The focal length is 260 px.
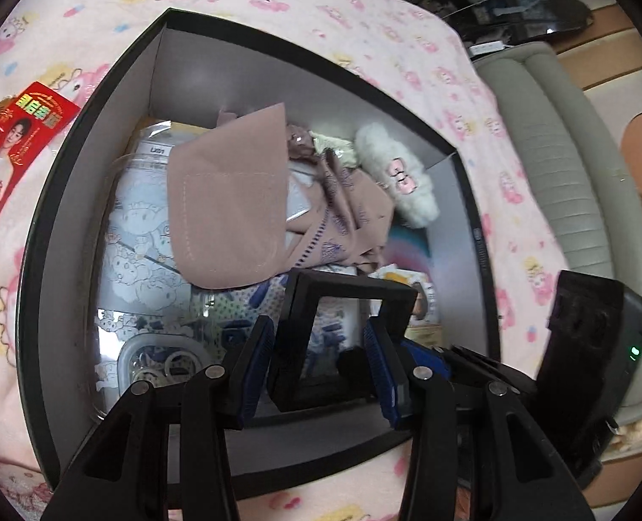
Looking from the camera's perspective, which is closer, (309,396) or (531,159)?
(309,396)

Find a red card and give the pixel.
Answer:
(17,149)

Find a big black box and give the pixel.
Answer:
[34,277]

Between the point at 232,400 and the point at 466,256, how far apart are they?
0.781 feet

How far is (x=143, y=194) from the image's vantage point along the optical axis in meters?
0.12

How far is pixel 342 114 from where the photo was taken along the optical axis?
0.20 metres

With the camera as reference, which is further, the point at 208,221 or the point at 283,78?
the point at 283,78

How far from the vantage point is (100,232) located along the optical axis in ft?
0.32

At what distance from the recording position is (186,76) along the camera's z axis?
13.6cm

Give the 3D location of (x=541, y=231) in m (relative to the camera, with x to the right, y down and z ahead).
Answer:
(0.493, -0.062, 0.428)

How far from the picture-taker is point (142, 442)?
4.3cm

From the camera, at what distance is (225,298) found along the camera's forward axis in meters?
0.14

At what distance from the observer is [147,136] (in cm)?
13.3

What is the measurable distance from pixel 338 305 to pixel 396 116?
0.17m

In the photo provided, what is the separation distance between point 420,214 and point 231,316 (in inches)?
7.06

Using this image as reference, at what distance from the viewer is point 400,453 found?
17.9 cm

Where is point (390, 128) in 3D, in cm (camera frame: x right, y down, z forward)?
(6.4, -12.1, 21.1)

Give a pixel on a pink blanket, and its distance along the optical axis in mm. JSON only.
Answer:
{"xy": [404, 43], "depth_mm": 493}

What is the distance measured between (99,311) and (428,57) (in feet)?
2.76
